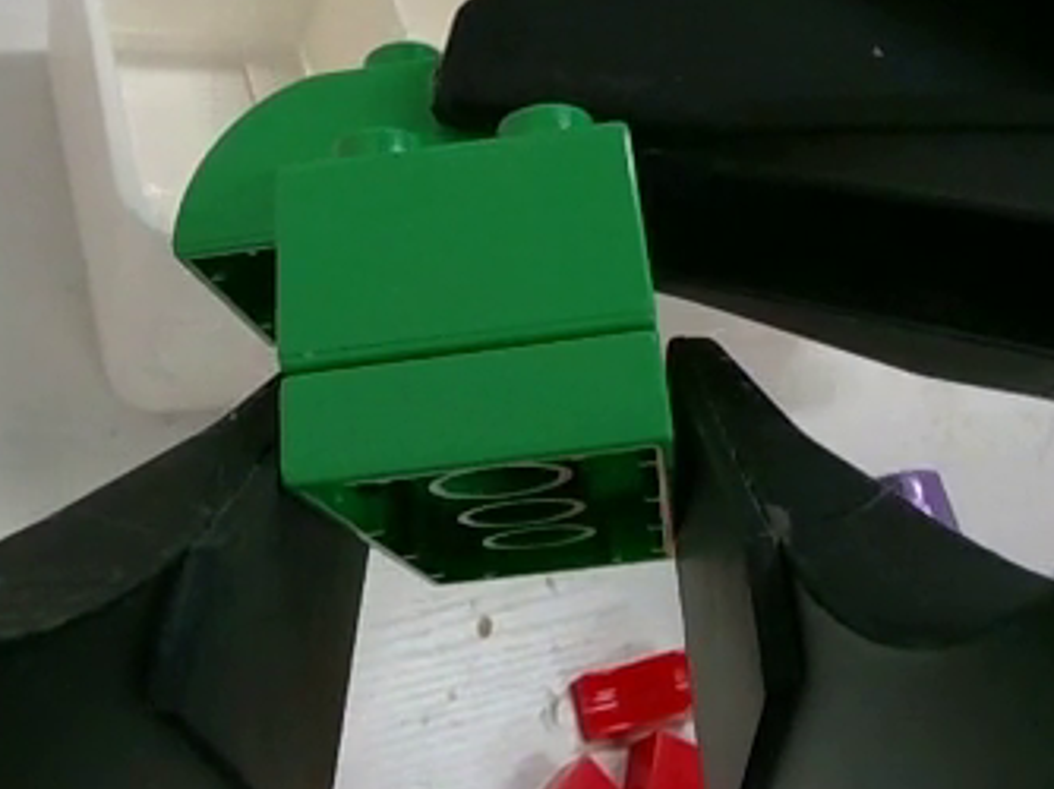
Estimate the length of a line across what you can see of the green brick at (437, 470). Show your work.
Physical span ≈ 3.1 cm
Endpoints: (290, 488), (666, 443)
Apparent span = √((666 − 290)² + (488 − 443)²) = 379 px
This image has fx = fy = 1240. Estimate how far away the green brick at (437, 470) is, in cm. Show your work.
Depth = focal length × physical span / apparent span = 1240 × 3.1 / 379 = 10.1 cm
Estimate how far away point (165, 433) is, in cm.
31.4
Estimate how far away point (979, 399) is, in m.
0.462
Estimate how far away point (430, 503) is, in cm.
13.0
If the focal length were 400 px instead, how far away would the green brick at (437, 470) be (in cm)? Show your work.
Depth = focal length × physical span / apparent span = 400 × 3.1 / 379 = 3.3 cm
